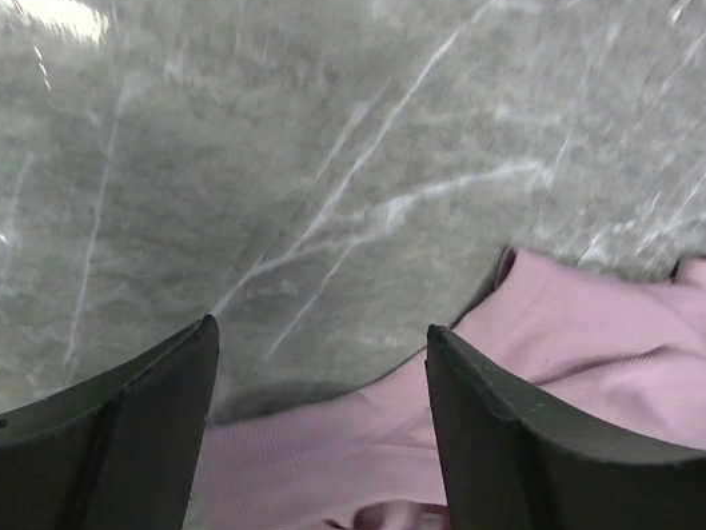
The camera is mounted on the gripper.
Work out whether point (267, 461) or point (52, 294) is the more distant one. point (267, 461)
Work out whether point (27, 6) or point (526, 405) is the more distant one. point (27, 6)
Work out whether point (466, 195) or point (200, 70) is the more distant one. point (466, 195)
